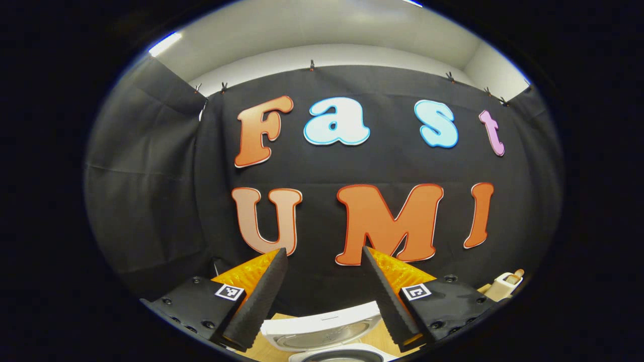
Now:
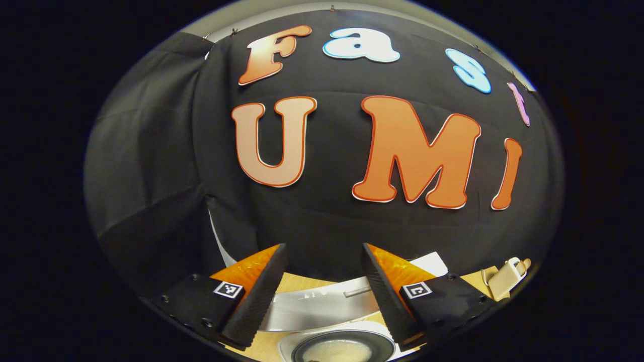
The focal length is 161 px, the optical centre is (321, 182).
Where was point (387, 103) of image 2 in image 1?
[357, 191]
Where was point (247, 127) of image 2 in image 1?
[246, 209]
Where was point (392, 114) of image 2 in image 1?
[361, 201]
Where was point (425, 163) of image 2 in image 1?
[392, 234]
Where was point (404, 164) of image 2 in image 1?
[374, 238]
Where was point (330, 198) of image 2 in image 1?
[319, 265]
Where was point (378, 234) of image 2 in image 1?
[359, 286]
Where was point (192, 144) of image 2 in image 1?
[198, 213]
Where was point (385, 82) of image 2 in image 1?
[356, 169]
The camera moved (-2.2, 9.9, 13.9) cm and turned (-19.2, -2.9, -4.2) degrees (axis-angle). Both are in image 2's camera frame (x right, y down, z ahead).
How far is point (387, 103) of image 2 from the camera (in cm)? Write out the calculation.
Match in image 1: (357, 191)
Lens distortion: too large to triangulate
Depth ≈ 32.9 cm
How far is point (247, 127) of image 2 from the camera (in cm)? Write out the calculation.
Match in image 1: (246, 209)
Lens distortion: too large to triangulate
Depth ≈ 45.6 cm
